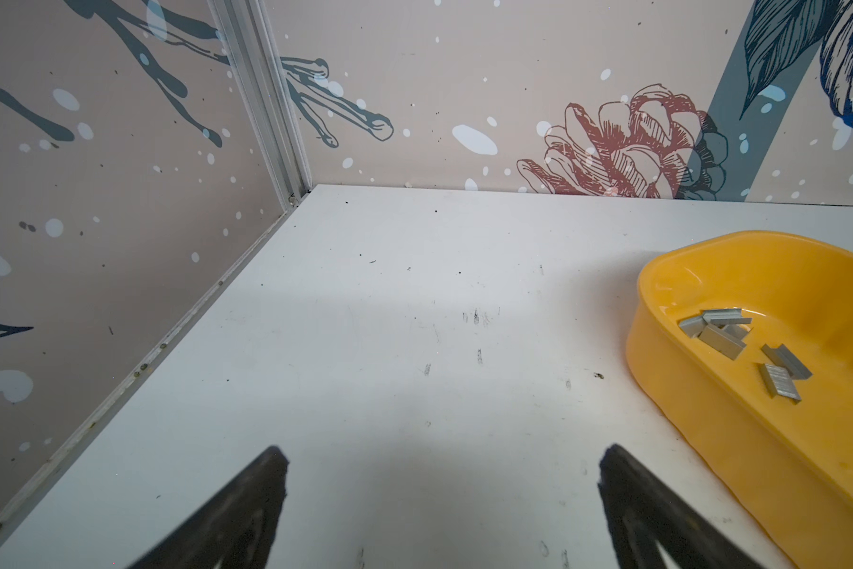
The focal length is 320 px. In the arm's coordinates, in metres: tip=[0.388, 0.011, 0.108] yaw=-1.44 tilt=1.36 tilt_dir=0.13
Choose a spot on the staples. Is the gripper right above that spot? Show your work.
Staples: pixel (742, 345)
Spot straight below the gripper: (443, 558)
Error right in the picture ≈ 0.211 m
Error up in the picture ≈ 0.102 m
Picture right, in the arm's axes = (cos(yaw), sin(yaw)) = (cos(-1.44), sin(-1.44)) = (0.130, -0.991)
Picture up, in the arm's axes = (-sin(yaw), cos(yaw)) = (0.991, 0.130)
Move = error right * picture right + error up * picture up = 0.211 * (0.130, -0.991) + 0.102 * (0.991, 0.130) = (0.129, -0.196) m
New position = tip + move = (0.388, 0.011) + (0.129, -0.196) = (0.517, -0.185) m
Length of the move = sqrt(0.129^2 + (-0.196)^2) = 0.235 m
Lined up (within 0.02 m)? 0.235 >= 0.02, so no
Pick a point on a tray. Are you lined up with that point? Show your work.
Tray: pixel (678, 409)
Spot straight below the gripper: (443, 558)
Error right in the picture ≈ 0.135 m
Error up in the picture ≈ 0.055 m
Picture right, in the arm's axes = (cos(yaw), sin(yaw)) = (cos(-1.44), sin(-1.44)) = (0.130, -0.991)
Picture up, in the arm's axes = (-sin(yaw), cos(yaw)) = (0.991, 0.130)
Move = error right * picture right + error up * picture up = 0.135 * (0.130, -0.991) + 0.055 * (0.991, 0.130) = (0.072, -0.127) m
New position = tip + move = (0.388, 0.011) + (0.072, -0.127) = (0.460, -0.116) m
Length of the move = sqrt(0.072^2 + (-0.127)^2) = 0.146 m
Lined up (within 0.02 m)? 0.146 >= 0.02, so no
